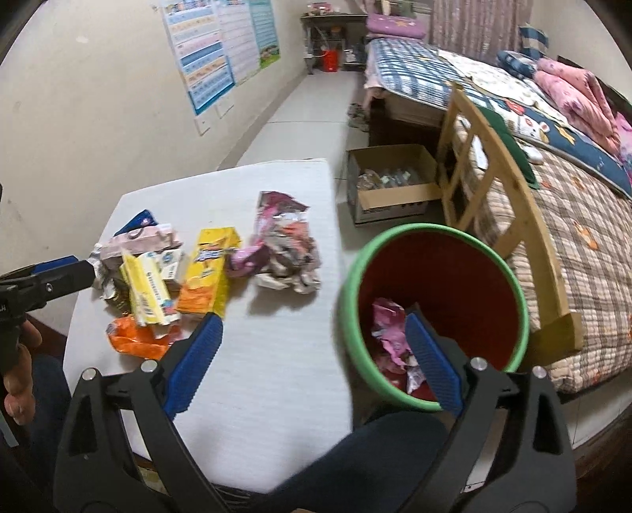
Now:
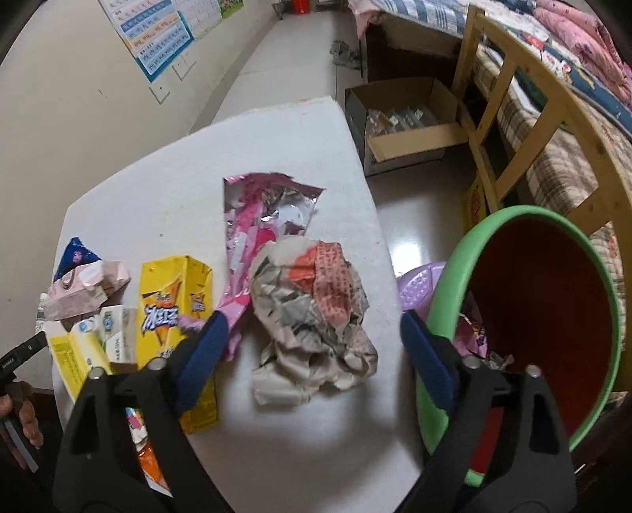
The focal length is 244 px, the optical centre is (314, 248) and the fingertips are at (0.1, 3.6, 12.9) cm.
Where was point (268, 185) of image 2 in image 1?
[281, 200]
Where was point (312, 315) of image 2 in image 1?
[289, 244]
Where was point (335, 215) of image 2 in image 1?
[313, 222]
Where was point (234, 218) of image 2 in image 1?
[262, 211]
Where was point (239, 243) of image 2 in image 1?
[261, 223]
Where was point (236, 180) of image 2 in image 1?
[267, 192]
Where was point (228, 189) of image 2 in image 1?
[262, 196]
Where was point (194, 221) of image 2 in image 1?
[234, 216]
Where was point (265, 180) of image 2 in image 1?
[280, 197]
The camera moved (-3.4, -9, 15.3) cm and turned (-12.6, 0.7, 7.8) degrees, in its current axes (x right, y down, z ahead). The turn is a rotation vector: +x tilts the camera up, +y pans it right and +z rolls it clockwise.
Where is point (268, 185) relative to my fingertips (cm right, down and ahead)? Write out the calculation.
Match in image 1: (281, 200)
Lens distortion: small
Corrected for the turn = (281, 200) rotated by (12.6, -0.7, -7.8) degrees = (265, 146)
Disparity in y = 146 - 185 = -39 px
Pixels from centre = 146 - 248 = -102 px
Depth = (focal length * move down - pixels from centre * move ahead) / disparity = (244 * (-9) - (-102) * 15.3) / (-39) = (-2196 - (-1560.6)) / (-39) = -635.4 / (-39) = 16.3 cm
Right of the camera ≈ -3.2 cm
Down from the camera ≈ -4.4 cm
From the fingertips = (right, down, depth) - fingertips = (-3.2, -4.4, 16.3) - (0.1, 3.6, 12.9) = (-3.3, -8.0, 3.4) cm
Between the fingers? no
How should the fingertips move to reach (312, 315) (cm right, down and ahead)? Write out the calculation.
Match in image 1: (289, 244)
Lens distortion: small
Corrected for the turn = (289, 244) rotated by (12.6, -0.7, -7.8) degrees = (281, 193)
Disparity in y = 193 - 315 = -122 px
Pixels from centre = 193 - 248 = -55 px
Depth = (focal length * move down - pixels from centre * move ahead) / disparity = (244 * (-9) - (-55) * 15.3) / (-122) = (-2196 - (-841.5)) / (-122) = -1354.5 / (-122) = 11.1 cm
Right of the camera = (x - centre x) * depth / focal length = (312 - 314) * 11.1 / 244 = -0.1 cm
Down from the camera = (y - centre y) * depth / focal length = (315 - 248) * 11.1 / 244 = 3.0 cm
From the fingertips = (right, down, depth) - fingertips = (-0.1, 3.0, 11.1) - (0.1, 3.6, 12.9) = (-0.2, -0.6, -1.8) cm
Between the fingers? yes
